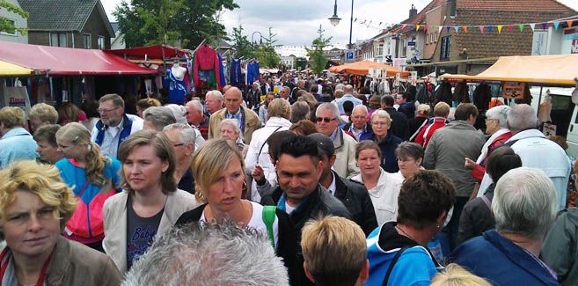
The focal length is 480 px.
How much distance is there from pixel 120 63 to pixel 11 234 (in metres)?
10.3

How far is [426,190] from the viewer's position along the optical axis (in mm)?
2619

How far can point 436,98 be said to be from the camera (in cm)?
1215

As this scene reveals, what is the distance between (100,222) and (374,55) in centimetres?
6137

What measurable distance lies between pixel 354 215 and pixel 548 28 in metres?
16.9

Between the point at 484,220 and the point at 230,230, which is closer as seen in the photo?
the point at 230,230

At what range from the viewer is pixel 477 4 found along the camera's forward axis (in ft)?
101

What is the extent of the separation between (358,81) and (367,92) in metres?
13.1

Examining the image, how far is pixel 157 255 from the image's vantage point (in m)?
1.34

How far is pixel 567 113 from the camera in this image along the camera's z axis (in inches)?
403

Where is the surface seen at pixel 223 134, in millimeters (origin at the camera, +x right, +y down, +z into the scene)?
(-716, -97, 5238)

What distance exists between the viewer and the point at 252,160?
4977 mm

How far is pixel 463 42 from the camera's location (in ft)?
97.1

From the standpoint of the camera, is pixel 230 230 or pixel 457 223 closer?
pixel 230 230

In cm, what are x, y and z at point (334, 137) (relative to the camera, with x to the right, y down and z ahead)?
(53, -6, 549)

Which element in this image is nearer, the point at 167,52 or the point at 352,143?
the point at 352,143

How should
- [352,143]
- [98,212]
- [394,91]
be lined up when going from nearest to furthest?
[98,212] < [352,143] < [394,91]

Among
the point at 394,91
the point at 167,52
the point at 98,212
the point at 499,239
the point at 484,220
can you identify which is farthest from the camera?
the point at 394,91

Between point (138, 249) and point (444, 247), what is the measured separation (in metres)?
3.42

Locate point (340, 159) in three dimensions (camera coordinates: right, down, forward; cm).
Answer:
(58, 19, 528)

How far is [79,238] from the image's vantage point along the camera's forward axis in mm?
3285

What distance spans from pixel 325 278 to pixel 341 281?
0.07 metres

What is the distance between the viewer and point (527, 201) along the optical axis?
2484 mm
